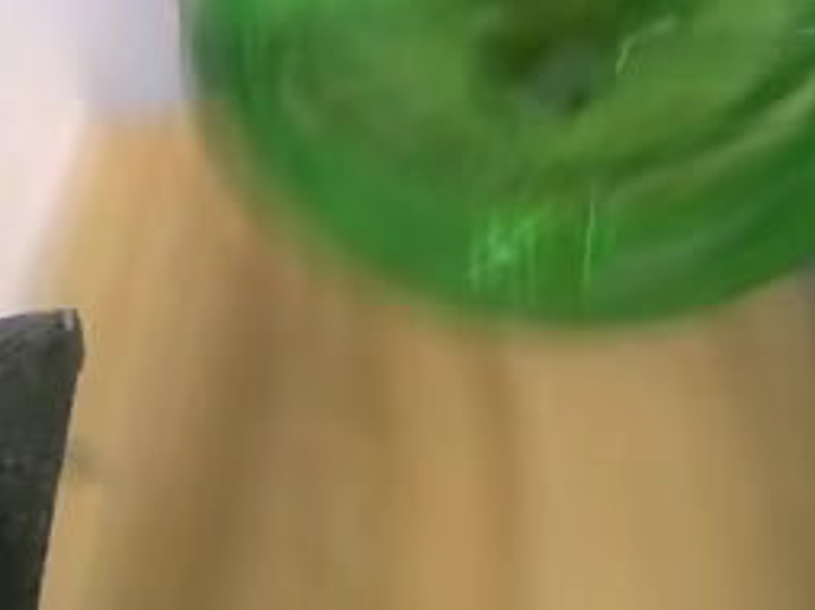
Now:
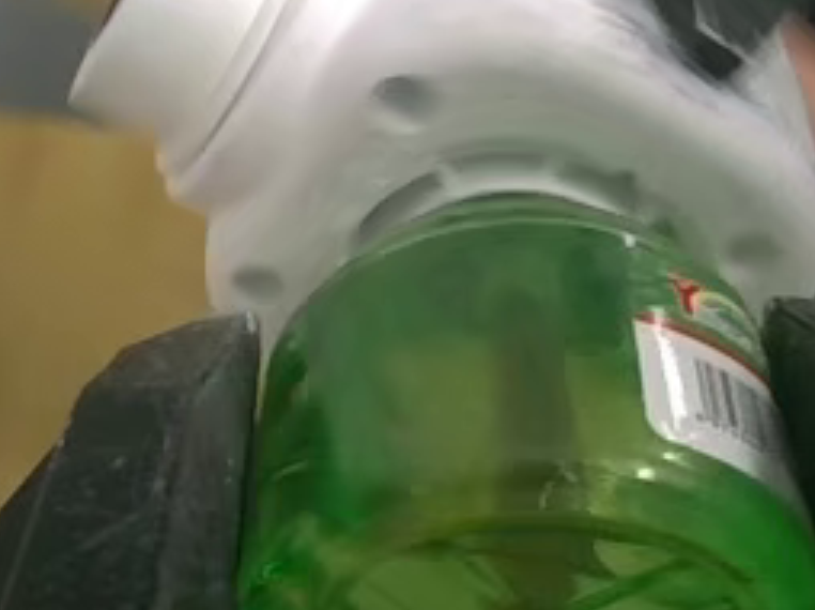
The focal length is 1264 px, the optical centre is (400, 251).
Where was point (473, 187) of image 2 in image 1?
moved
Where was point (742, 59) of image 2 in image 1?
moved
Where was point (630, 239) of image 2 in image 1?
moved
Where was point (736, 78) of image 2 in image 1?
moved
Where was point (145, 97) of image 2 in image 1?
moved
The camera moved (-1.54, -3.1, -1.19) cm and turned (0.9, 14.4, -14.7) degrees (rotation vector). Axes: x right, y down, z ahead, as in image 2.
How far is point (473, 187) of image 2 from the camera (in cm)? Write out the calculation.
In image 1: it moved, so can't triangulate
Estimated depth ≈ 10.3 cm
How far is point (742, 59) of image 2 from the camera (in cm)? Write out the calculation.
In image 1: it moved, so can't triangulate
Estimated depth ≈ 11.0 cm
